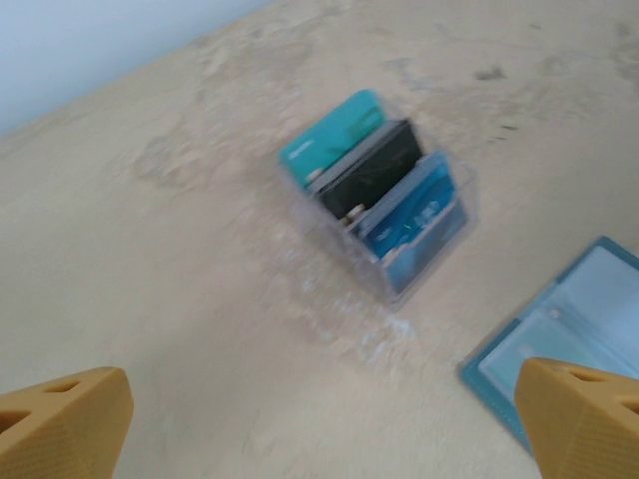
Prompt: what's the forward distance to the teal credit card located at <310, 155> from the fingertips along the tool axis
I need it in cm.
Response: 19.8 cm.

